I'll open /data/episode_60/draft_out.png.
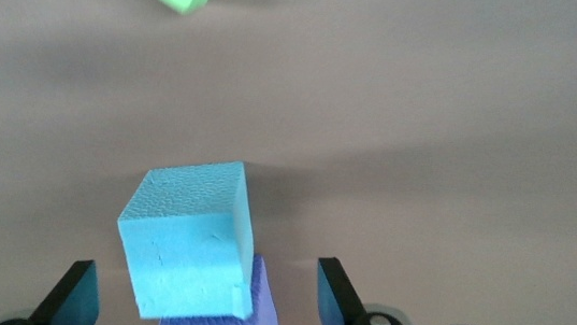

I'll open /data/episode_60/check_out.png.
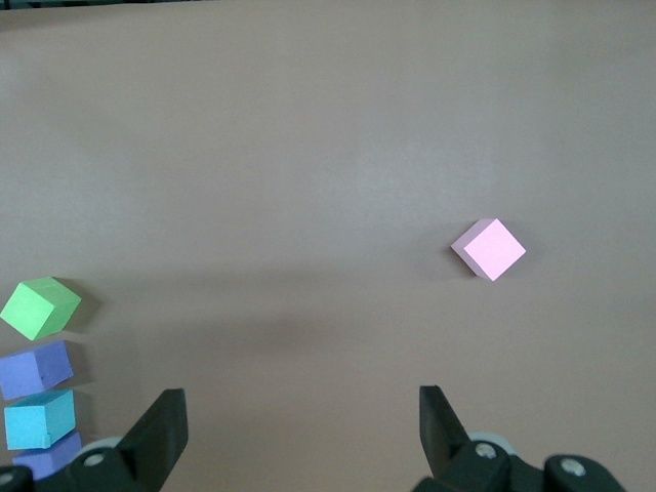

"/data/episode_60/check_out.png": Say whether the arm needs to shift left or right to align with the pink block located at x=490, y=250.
right
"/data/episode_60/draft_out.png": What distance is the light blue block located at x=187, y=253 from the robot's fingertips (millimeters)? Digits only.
44
